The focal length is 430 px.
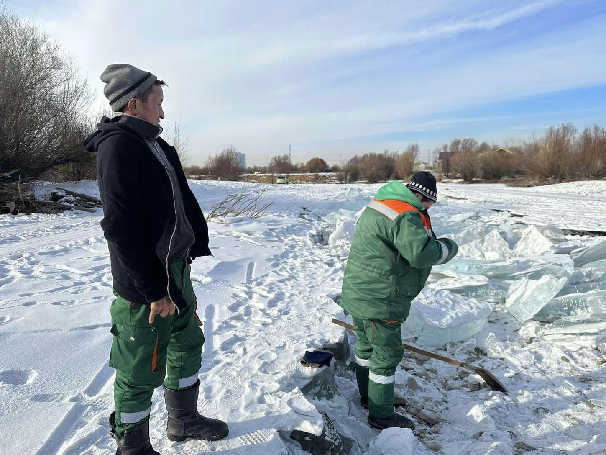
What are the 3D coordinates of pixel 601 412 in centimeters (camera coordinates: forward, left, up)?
(306, -214, -133)

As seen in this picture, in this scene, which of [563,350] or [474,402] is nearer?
[474,402]

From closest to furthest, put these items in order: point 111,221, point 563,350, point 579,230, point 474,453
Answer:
point 111,221
point 474,453
point 563,350
point 579,230

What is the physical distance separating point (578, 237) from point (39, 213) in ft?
38.7

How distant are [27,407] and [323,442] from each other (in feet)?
5.40

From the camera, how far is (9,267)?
5.23 meters

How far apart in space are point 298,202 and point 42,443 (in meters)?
12.4

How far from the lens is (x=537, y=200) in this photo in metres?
15.5

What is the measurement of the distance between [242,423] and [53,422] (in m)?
1.00

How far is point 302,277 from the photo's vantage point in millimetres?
5765

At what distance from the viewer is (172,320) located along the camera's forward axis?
201 centimetres

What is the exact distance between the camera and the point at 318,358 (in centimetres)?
308

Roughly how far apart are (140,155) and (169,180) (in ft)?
0.51

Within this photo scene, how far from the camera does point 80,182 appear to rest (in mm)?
15964

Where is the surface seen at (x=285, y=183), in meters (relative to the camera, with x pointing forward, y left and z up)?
(28.84, 1.18, 2.94)

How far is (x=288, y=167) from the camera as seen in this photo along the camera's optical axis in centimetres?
5246

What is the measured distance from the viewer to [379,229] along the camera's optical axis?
272cm

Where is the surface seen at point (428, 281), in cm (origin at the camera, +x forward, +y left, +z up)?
(571, -167, -72)

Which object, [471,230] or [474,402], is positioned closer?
[474,402]

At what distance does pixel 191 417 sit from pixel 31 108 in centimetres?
1344

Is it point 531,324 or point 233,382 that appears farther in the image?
point 531,324

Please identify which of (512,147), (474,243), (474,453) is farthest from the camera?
(512,147)

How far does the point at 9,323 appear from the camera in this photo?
337cm
